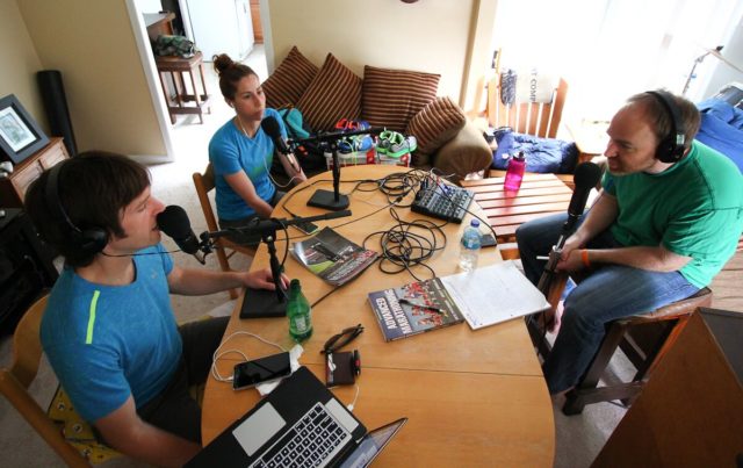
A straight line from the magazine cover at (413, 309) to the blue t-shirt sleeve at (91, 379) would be 0.73 metres long.
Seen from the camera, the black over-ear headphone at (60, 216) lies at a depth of 0.94 metres.
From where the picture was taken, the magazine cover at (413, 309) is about 1.27 metres away.
